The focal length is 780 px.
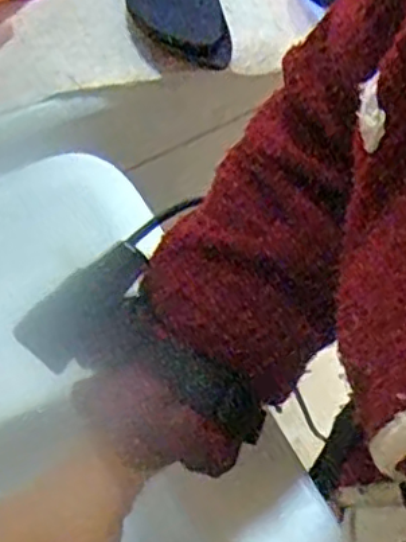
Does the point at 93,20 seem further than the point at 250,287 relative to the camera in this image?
Yes

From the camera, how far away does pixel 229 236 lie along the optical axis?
370 millimetres

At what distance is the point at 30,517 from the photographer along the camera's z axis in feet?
1.207

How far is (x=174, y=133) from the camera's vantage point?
673 millimetres

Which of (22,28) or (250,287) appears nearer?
(250,287)

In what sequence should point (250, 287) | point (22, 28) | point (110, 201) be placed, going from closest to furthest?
point (250, 287) < point (110, 201) < point (22, 28)

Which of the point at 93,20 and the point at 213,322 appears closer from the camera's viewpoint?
the point at 213,322

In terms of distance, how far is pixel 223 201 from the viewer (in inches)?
14.96

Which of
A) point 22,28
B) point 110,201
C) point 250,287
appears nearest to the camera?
point 250,287

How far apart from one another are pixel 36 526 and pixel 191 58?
403 mm

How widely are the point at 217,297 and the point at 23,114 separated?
11.69 inches

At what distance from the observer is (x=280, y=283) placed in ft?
1.193

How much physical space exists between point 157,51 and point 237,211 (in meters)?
0.305

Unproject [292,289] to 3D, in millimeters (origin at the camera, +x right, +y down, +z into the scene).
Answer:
(42, 9, 364)

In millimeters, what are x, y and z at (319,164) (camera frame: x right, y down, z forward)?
(52, -46, 355)

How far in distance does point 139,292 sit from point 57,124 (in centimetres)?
27.1

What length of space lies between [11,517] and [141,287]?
0.129 meters

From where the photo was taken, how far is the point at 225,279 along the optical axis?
14.48 inches

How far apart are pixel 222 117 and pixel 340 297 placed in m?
0.353

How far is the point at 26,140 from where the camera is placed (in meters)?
0.596

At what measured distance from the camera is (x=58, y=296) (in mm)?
374

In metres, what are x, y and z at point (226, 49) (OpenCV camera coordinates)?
(0.019, -0.174, 0.646)

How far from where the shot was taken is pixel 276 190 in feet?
1.196
